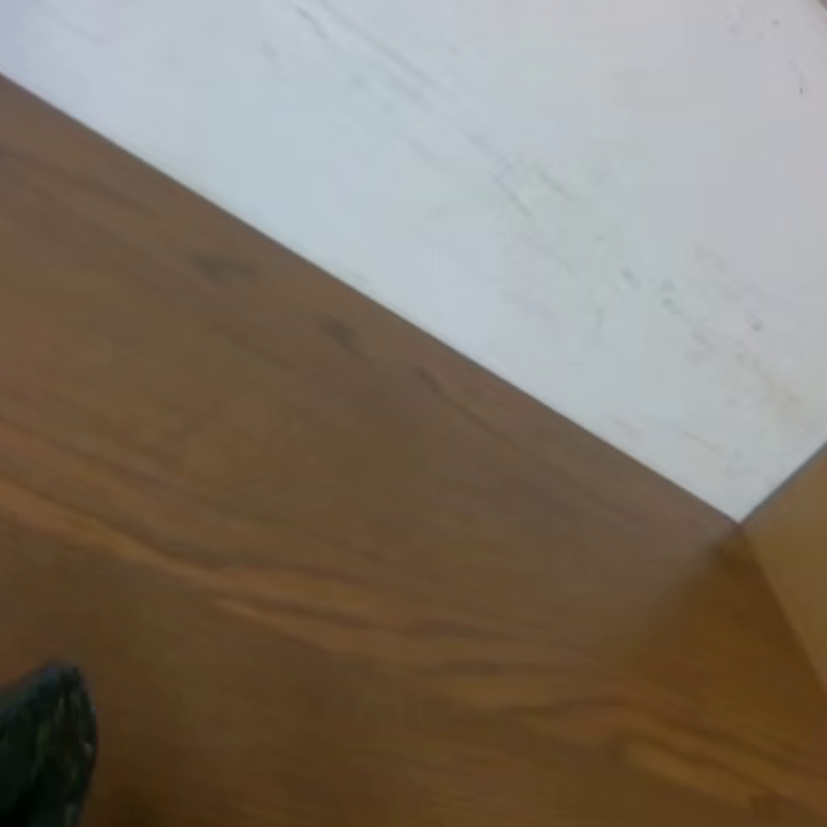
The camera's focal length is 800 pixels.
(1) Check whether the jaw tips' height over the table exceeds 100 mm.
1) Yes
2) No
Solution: 1
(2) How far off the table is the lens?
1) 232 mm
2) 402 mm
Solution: 1
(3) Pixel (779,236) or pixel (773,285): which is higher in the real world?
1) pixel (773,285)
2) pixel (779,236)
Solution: 2
